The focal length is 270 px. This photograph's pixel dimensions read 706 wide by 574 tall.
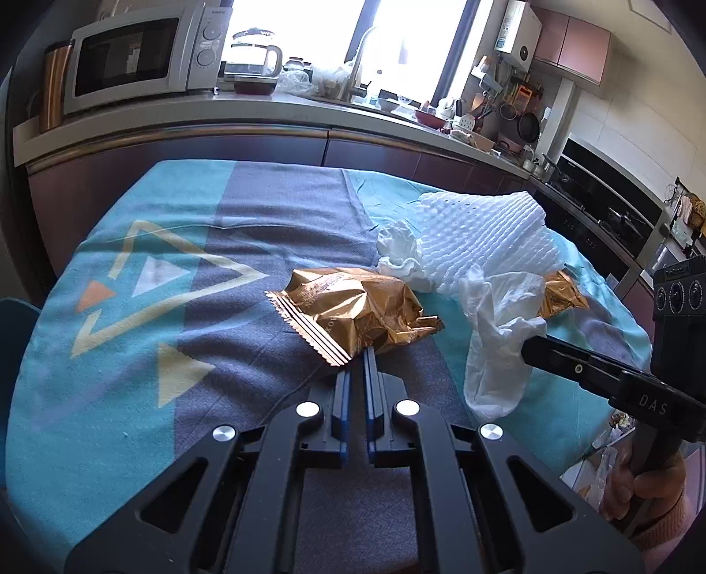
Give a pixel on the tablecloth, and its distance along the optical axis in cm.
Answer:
[265, 221], 23.2 cm

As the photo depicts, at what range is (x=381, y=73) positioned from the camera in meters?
0.992

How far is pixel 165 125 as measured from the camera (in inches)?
13.53

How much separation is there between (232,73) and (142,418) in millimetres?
978

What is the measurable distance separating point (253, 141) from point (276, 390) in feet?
1.710

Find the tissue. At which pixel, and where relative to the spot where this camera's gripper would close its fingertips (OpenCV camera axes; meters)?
[498, 336], offset (0.079, -0.007, 0.002)

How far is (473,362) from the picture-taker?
14.6 cm

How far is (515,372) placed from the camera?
130 millimetres

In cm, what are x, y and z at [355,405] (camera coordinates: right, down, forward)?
(0.0, 6.2, 13.2)

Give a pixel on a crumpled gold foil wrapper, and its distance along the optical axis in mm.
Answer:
(353,311), 123 mm

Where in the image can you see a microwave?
(133, 66)

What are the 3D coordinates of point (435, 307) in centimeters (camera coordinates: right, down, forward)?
(6.5, 1.7, 21.2)

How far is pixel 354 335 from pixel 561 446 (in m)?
0.184

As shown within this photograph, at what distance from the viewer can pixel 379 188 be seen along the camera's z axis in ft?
1.238

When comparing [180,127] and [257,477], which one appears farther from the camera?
[180,127]

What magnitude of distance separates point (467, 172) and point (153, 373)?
43.67 inches

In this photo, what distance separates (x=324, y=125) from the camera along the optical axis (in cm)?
54.3

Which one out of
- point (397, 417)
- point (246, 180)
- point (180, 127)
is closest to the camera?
point (397, 417)

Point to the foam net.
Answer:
(480, 239)

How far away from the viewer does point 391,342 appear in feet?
0.438

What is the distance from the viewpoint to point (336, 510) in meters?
0.088

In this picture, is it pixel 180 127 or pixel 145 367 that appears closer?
pixel 145 367
